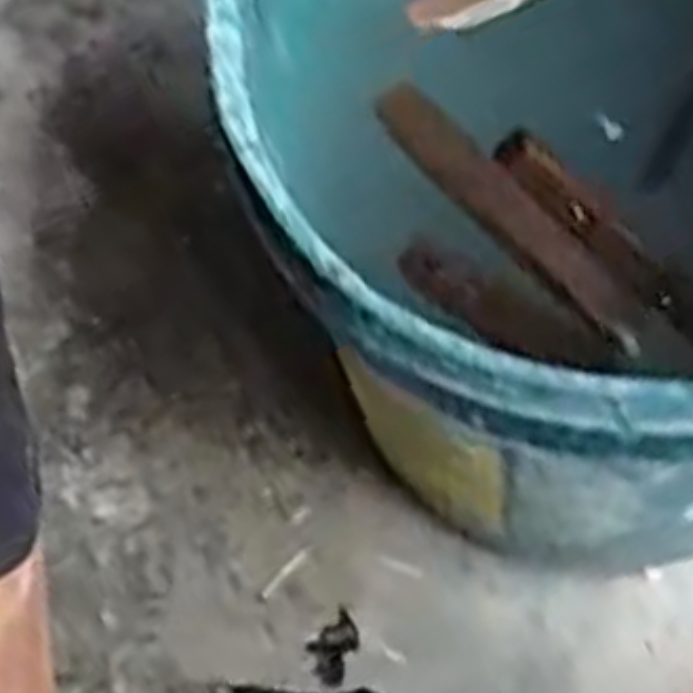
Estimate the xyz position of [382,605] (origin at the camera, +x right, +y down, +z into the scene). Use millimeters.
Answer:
(18, 130, 731)

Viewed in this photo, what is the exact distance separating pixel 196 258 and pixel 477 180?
0.23m

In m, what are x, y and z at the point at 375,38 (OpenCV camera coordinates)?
(0.012, -0.127, 0.603)

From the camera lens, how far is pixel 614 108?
1.985ft

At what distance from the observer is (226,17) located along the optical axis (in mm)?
492

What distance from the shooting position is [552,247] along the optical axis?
591mm

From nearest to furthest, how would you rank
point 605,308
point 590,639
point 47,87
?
point 605,308, point 590,639, point 47,87

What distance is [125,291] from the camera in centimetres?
78.7

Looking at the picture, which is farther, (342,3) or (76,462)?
(76,462)

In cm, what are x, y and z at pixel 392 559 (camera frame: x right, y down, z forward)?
(2.3, 10.7, 73.6)

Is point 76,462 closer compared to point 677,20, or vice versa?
point 677,20

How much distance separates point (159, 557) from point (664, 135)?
330 millimetres

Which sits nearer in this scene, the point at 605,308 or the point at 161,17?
the point at 605,308

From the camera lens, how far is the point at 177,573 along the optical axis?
74.1cm

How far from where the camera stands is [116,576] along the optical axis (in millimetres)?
740

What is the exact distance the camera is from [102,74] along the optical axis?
0.83 metres

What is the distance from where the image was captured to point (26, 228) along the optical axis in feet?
2.63

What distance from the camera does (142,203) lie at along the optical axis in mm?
799

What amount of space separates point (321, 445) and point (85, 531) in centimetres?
12.8

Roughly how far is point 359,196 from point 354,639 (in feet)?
0.87

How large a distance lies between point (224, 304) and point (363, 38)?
0.22m

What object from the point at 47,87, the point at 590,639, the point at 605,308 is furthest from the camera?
the point at 47,87

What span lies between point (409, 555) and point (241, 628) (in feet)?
0.30
